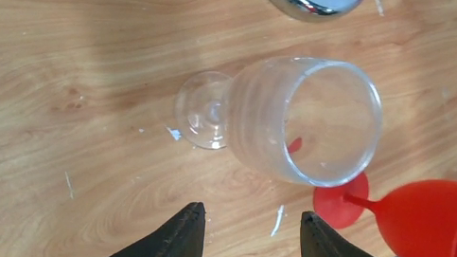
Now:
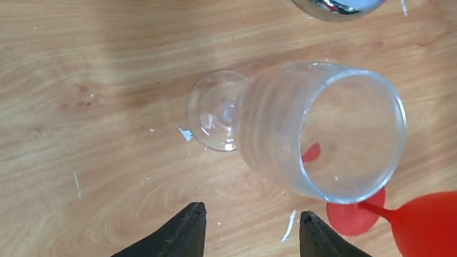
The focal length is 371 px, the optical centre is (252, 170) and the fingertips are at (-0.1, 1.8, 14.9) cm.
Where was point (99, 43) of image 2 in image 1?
[87, 46]
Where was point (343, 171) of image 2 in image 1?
[326, 156]
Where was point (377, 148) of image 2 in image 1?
[356, 135]
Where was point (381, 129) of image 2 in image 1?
[359, 117]
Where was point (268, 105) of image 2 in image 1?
[252, 99]
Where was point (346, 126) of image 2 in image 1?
[326, 119]
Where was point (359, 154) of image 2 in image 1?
[340, 141]
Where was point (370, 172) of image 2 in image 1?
[351, 157]
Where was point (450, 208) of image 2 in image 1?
[429, 194]
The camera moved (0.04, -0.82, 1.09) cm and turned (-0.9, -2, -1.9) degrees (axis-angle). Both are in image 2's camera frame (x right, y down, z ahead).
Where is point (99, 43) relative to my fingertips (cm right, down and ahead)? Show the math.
Match in image 1: (87, 46)
Lens distortion: small
Without the rotation = (87, 46) rotated by (0.9, 2, 1.9) degrees = (106, 36)
Disparity in x = 106 − 99 = 7 px, too small to triangulate
Depth ≈ 27.1 cm
Right of the camera ≈ -11.3 cm
Down from the camera ≈ -9.4 cm
Offset = (right, down, depth) − fingertips = (-11.3, -9.4, 27.1) − (-0.1, 1.8, 14.9) = (-11.2, -11.2, 12.2) cm
Would closing now pinch that exact spot? no
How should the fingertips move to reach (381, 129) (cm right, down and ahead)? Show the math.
Match in image 1: (359, 117)
Lens distortion: small
Without the rotation = (359, 117) rotated by (0.9, 2, 1.9) degrees = (375, 114)
Disparity in y = 114 − 129 = -15 px
Pixels from centre = 114 − 170 = -56 px
Depth = (focal length × move down − pixels from centre × move ahead) / disparity = (371 × (-0.82) − (-56) × 1.09) / (-15) = (-304.22 − (-61.04)) / (-15) = -243.18 / (-15) = 16.2 cm
Right of the camera = (x − centre x) × depth / focal length = (381 − 252) × 16.2 / 371 = 5.6 cm
Down from the camera = (y − centre y) × depth / focal length = (129 − 170) × 16.2 / 371 = -1.8 cm
Offset = (right, down, depth) − fingertips = (5.6, -1.8, 16.2) − (-0.1, 1.8, 14.9) = (5.7, -3.6, 1.3) cm
Would closing now pinch that exact spot? no
